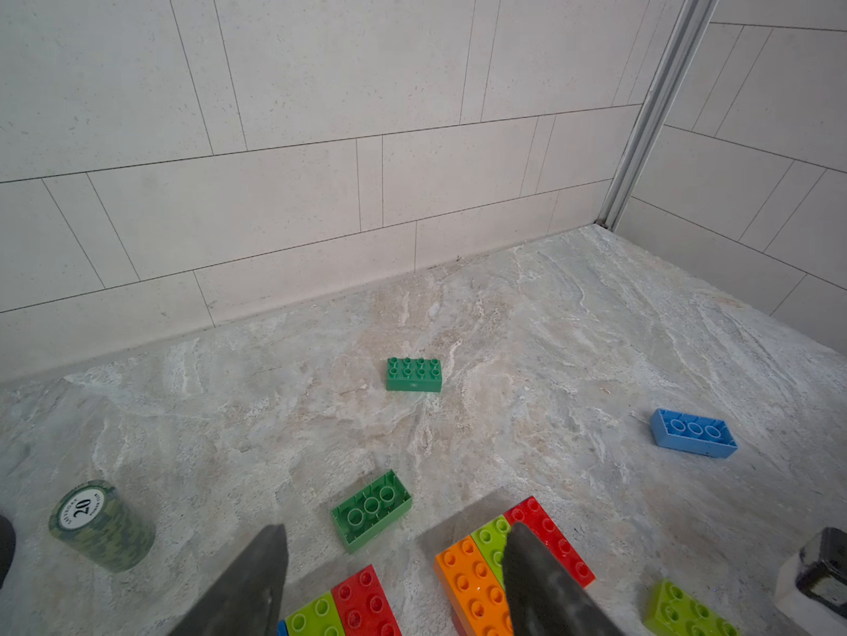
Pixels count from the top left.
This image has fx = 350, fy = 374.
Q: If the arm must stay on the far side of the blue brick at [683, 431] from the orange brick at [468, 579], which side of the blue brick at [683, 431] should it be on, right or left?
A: right
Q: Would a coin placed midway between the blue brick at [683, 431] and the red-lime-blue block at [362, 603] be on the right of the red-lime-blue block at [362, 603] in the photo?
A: yes
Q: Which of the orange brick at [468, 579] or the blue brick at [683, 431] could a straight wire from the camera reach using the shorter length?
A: the orange brick
